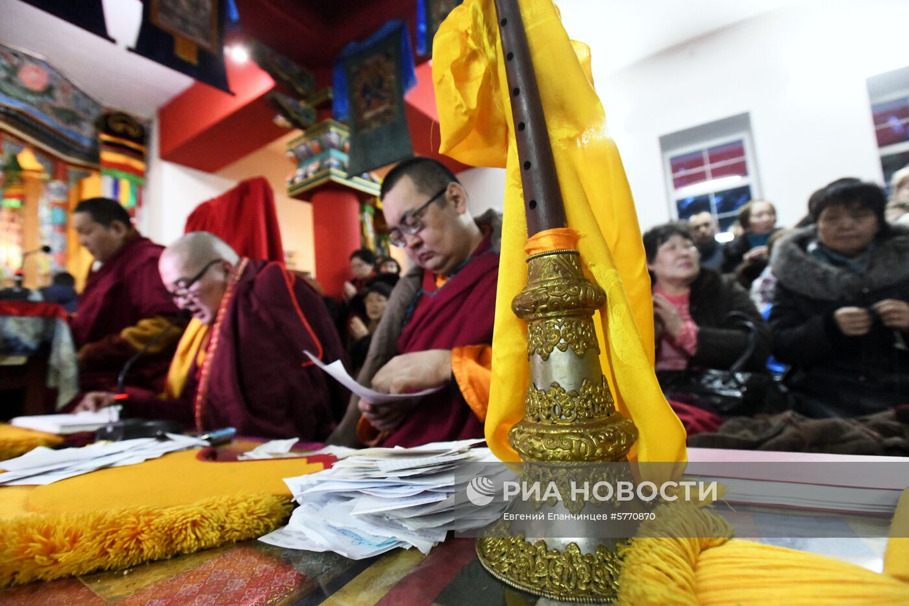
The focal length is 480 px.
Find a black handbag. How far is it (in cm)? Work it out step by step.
Pixel: (727, 383)
Edges: (660, 384), (780, 383)
Apparent size = √((780 - 660)² + (384 - 383)²) = 120 px
Physical size ≈ 38.4 cm
Depth = focal length × physical size / apparent size = 480 × 38.4 / 120 = 153.6 cm
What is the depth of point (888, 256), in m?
1.483
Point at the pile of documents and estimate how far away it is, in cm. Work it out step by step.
Pixel: (389, 499)
Edges: (260, 538), (509, 472)
Apparent size = √((509 - 260)² + (538 - 472)²) = 258 px
Physical size ≈ 33.4 cm
Depth = focal length × physical size / apparent size = 480 × 33.4 / 258 = 62.1 cm
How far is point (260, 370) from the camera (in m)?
1.464
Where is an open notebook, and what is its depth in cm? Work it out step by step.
Pixel: (69, 421)
Edges: (10, 424), (119, 417)
Apparent size = √((119 - 10)² + (424 - 417)²) = 109 px
Physical size ≈ 29.5 cm
Depth = focal length × physical size / apparent size = 480 × 29.5 / 109 = 129.9 cm
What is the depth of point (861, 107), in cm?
196.3
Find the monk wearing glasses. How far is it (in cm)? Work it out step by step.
Pixel: (430, 315)
Edges: (416, 444), (447, 168)
Apparent size = √((447 - 416)² + (444 - 168)²) = 278 px
Physical size ≈ 69.6 cm
Depth = focal length × physical size / apparent size = 480 × 69.6 / 278 = 120.2 cm
